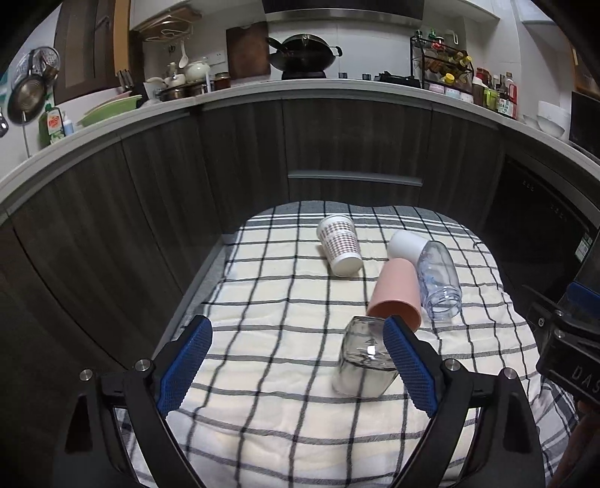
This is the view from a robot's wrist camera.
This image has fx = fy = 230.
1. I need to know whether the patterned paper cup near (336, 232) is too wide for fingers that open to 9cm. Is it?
No
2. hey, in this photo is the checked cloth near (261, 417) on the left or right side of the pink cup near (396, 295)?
Left
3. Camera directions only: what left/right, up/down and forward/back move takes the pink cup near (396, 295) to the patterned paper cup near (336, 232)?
Left by 5.4cm, up by 8.6cm, forward by 12.8cm
